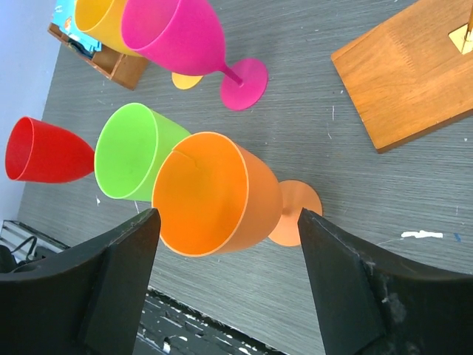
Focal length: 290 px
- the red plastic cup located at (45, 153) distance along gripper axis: 170mm
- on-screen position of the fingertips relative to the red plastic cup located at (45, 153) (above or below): Below
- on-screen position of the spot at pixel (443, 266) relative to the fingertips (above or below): Below
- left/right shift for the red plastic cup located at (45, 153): Left: 228mm
